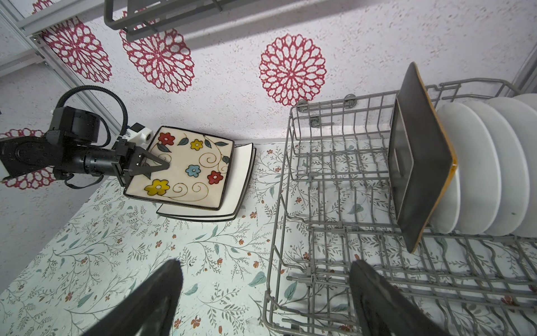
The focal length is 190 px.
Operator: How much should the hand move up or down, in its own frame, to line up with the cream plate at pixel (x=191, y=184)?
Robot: Move the gripper 16.0 cm down.
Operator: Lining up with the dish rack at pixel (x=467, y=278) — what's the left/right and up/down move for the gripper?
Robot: Shift 28.2 cm right and 16.4 cm down.
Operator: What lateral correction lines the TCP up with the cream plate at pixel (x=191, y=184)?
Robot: Probably 17.7 cm left.
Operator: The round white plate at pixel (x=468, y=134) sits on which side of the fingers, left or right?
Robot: The round white plate at pixel (x=468, y=134)? right.
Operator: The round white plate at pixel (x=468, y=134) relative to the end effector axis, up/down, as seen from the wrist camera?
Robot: Just 1.5 cm up.
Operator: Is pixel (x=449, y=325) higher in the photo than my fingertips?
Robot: No.
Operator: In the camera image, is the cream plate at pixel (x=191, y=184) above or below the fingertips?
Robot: In the camera image, the cream plate at pixel (x=191, y=184) is above the fingertips.
